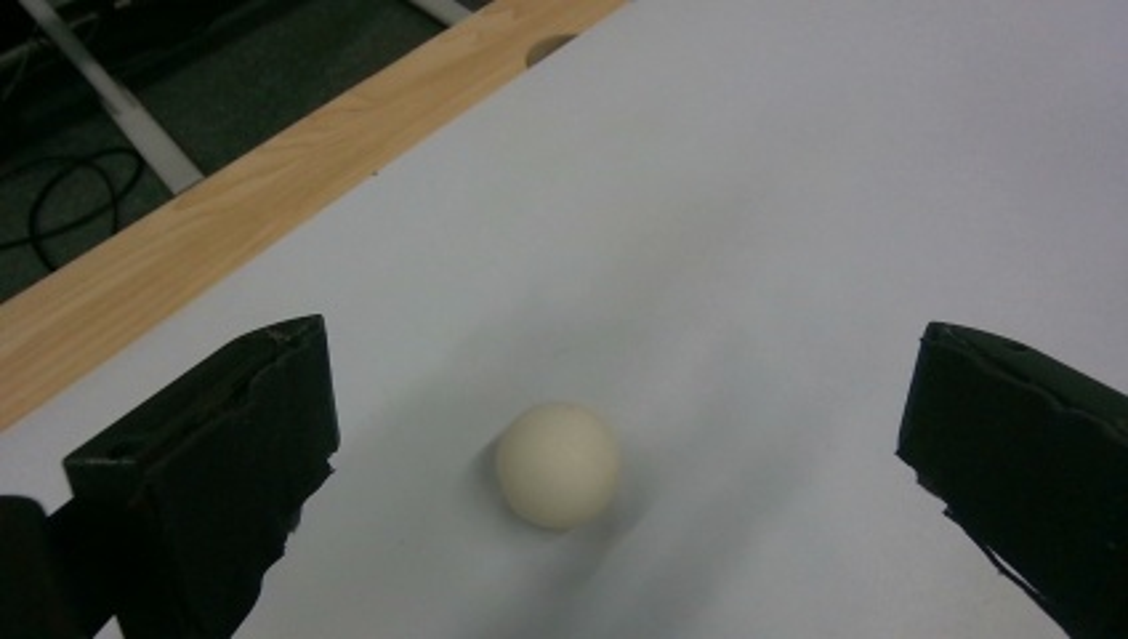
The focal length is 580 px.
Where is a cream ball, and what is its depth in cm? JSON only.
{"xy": [560, 467], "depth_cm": 17.3}
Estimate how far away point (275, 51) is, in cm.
147.5
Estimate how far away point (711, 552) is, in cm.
18.9
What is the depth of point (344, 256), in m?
0.266
